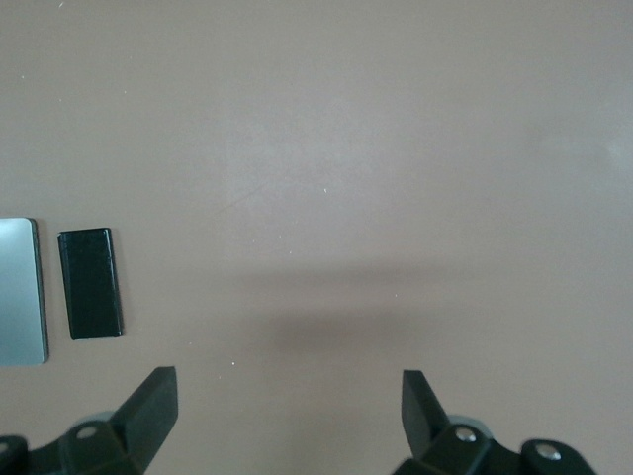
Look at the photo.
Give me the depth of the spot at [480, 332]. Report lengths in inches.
approximately 22.0 inches
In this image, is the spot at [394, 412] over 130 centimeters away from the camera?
no
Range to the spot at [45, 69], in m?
approximately 0.518 meters
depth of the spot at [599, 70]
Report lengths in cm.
approximately 52.8 centimeters
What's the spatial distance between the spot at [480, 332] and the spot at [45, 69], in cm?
approximately 71.3 centimeters
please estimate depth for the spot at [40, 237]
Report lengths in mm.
approximately 538 millimeters
